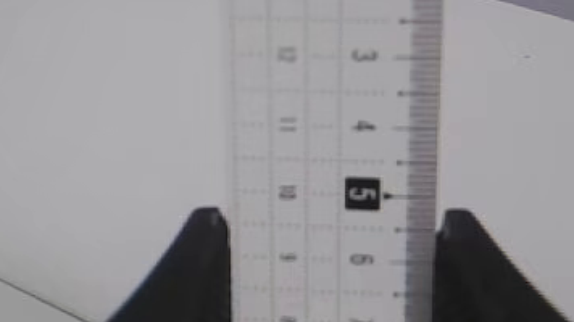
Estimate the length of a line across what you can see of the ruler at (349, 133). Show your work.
Real span ~ 2.7 cm
Edge pixels: (232, 132), (436, 135)
Span in the image = sqrt((436 - 232)**2 + (135 - 132)**2) = 204 px
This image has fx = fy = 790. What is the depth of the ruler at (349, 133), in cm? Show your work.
Distance from the camera = focal length * real span / span in the image = 790 * 2.7 / 204 = 10.5 cm
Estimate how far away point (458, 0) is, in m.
0.804
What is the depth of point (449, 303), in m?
0.098
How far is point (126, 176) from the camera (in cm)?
45.2
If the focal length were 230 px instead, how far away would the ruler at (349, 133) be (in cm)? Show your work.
Distance from the camera = focal length * real span / span in the image = 230 * 2.7 / 204 = 3.0 cm
